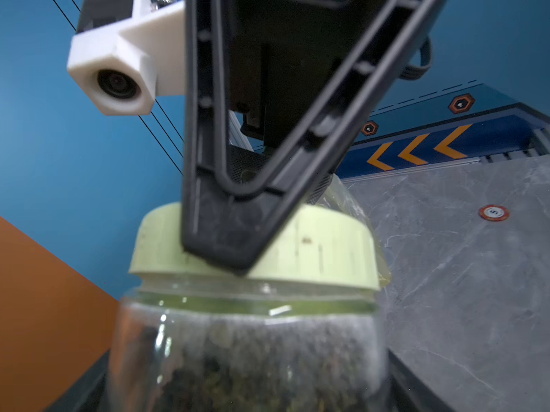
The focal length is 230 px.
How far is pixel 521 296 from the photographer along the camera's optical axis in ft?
1.312

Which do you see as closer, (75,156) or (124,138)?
(75,156)

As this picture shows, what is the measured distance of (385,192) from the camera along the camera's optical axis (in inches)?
25.80

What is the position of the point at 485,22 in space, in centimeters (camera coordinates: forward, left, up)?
(50.1, -41.0, 33.9)

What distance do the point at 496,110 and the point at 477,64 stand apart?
11.7 cm

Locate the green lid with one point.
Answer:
(318, 246)

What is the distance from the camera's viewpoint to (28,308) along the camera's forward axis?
327 mm

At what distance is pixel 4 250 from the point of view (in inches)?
12.12

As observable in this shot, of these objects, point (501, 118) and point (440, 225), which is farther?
point (501, 118)

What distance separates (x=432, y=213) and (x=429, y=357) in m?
0.289

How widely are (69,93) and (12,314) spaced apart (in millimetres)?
372

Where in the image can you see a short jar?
(246, 356)

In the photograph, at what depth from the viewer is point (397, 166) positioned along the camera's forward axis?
755 mm

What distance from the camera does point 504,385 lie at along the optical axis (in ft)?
1.121

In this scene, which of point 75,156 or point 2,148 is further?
point 75,156

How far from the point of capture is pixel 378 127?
695 mm

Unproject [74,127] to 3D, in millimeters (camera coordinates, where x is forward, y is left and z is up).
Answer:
(401, 389, 142)

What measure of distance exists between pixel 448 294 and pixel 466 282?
35 millimetres

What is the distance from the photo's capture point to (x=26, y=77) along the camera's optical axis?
344 mm
